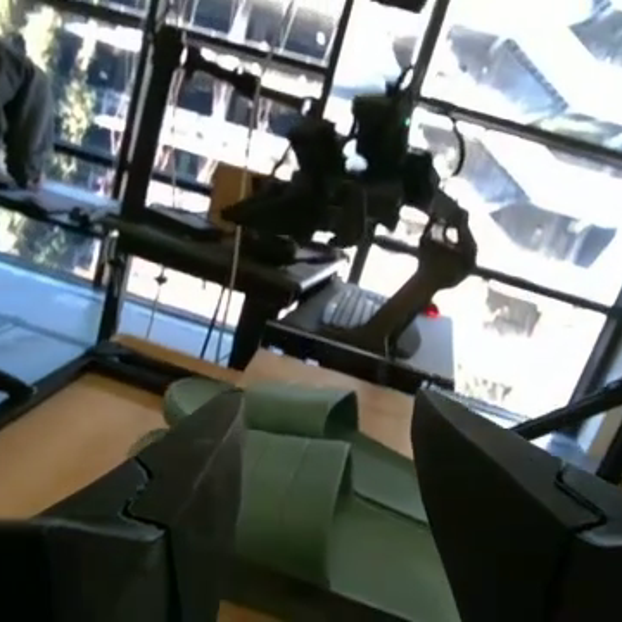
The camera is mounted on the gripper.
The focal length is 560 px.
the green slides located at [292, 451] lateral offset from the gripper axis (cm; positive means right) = -0.3
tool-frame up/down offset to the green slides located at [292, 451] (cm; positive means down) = +13.9
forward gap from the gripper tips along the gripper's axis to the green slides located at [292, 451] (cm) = 19.7
